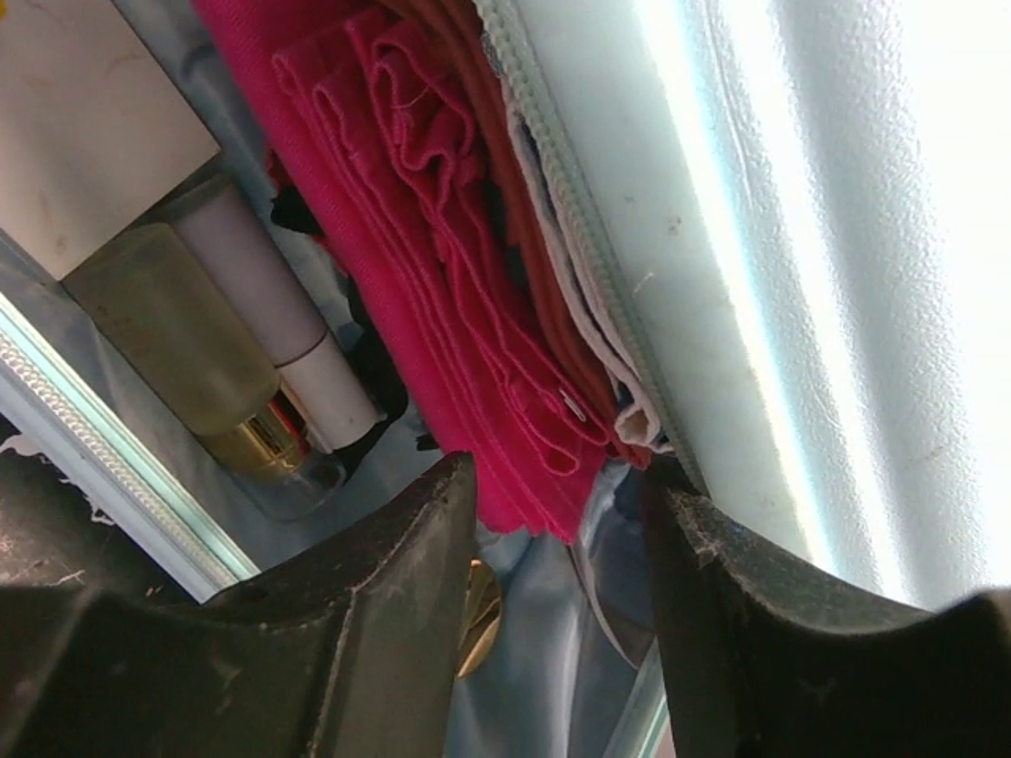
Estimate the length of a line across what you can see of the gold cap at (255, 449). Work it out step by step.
Physical span ≈ 3.2 cm
Edges: (227, 467), (303, 421)
Span in the image = √((303 - 227)² + (467 - 421)²) = 89 px
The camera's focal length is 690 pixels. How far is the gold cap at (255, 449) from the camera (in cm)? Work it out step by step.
Depth = focal length · physical span / span in the image = 690 · 3.2 / 89 = 24.8 cm
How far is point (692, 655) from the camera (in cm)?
9.3
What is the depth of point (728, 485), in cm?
13.8
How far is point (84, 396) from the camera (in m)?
0.131
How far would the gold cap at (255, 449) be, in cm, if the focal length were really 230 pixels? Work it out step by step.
Depth = focal length · physical span / span in the image = 230 · 3.2 / 89 = 8.3 cm
